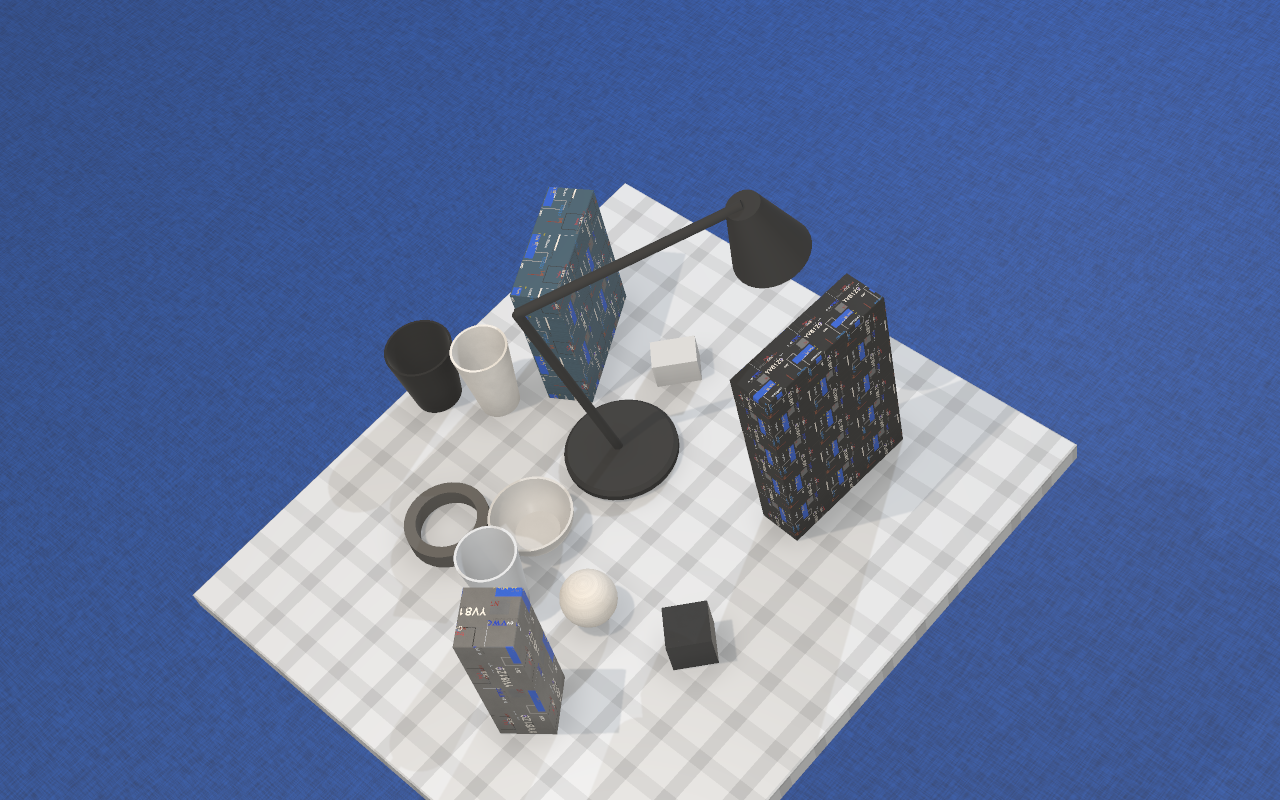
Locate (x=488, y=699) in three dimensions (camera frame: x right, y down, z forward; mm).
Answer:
(-164, 323, 2096)

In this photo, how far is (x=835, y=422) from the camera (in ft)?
7.044

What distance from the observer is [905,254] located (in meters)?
3.257

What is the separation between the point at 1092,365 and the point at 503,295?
1.007m

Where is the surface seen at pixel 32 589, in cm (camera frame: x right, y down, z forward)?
(-99.9, 31.2, 319.1)

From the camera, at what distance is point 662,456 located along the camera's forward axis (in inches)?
91.31

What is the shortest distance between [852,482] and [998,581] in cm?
69.9

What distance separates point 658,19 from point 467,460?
154.5 centimetres

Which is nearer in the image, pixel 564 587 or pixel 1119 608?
pixel 564 587

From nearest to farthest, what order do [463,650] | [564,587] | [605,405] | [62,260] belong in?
[463,650]
[564,587]
[605,405]
[62,260]

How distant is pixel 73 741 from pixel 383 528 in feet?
3.091

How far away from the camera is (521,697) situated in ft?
6.835

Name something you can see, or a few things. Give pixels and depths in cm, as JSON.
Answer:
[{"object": "ball", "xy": [588, 598], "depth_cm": 217.4}, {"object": "bowl", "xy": [533, 514], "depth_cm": 232.2}]

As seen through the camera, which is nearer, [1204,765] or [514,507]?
[514,507]

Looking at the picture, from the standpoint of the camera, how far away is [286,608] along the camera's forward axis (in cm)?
231.5

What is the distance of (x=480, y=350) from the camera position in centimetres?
239.6

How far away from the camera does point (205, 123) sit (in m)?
3.757

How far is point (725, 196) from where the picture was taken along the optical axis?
11.169 ft
